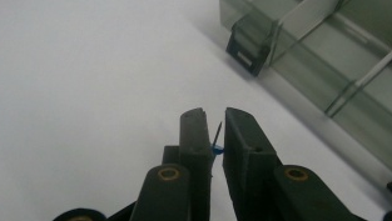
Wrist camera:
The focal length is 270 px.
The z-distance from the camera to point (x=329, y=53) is 7.0 inches.
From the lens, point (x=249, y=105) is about 6.7 inches away.
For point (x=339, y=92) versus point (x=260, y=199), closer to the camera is point (x=260, y=199).
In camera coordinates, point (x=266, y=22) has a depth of 5.7 inches.
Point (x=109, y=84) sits 7.4 inches from the camera.
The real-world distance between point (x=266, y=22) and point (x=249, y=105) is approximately 2.0 inches.
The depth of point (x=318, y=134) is 6.3 inches.
